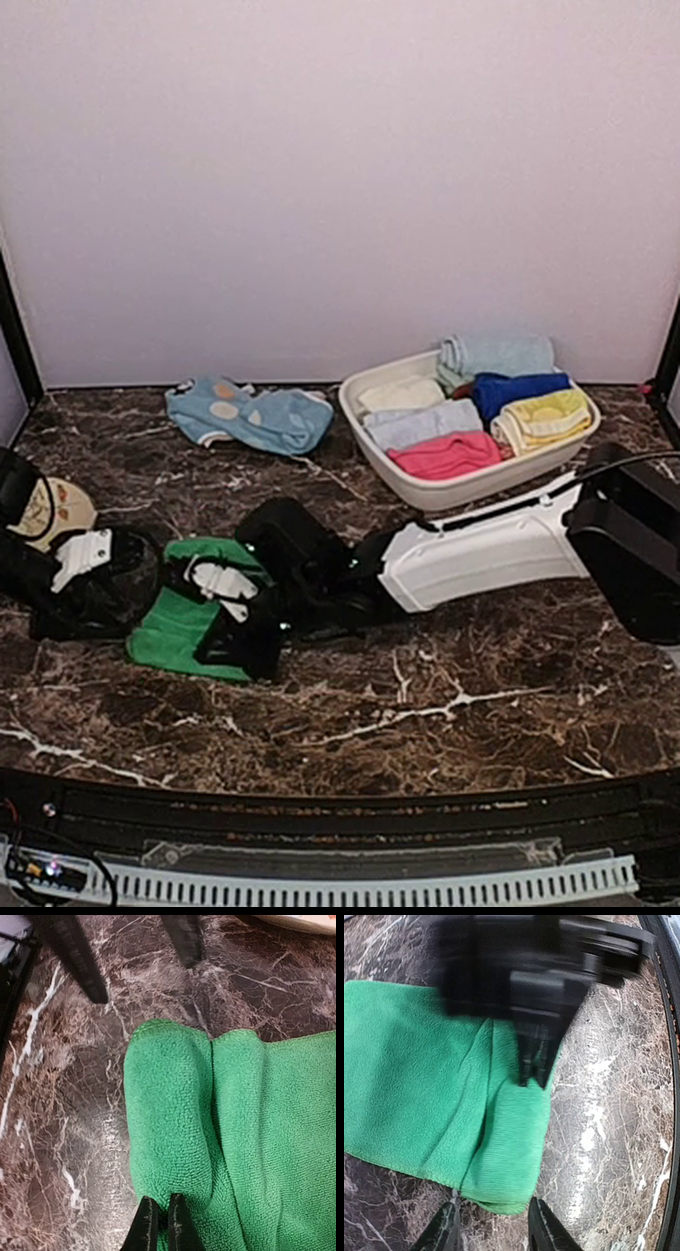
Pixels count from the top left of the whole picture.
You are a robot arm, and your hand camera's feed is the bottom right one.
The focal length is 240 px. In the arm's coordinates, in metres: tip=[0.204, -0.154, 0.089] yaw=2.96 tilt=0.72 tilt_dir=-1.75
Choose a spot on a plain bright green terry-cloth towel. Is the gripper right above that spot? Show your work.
Plain bright green terry-cloth towel: at (410, 1098)
Where the gripper would land: (494, 1198)
Offset right in the picture ≈ -0.062 m
Offset up in the picture ≈ 0.068 m
Picture right, in the arm's axes = (cos(yaw), sin(yaw)) = (cos(2.96), sin(2.96)) = (-0.984, 0.181)
Picture up, in the arm's axes = (-sin(yaw), cos(yaw)) = (-0.181, -0.984)
Move = offset right × picture right + offset up × picture up = -0.062 × (-0.984, 0.181) + 0.068 × (-0.181, -0.984) = (0.049, -0.078) m
Goal = tip + move = (0.204, -0.154) + (0.049, -0.078) = (0.253, -0.232) m
Distance to move = √(0.049² + (-0.078)²) = 0.092 m
Lined up (within 0.02 m)? 0.092 ≥ 0.02, so no
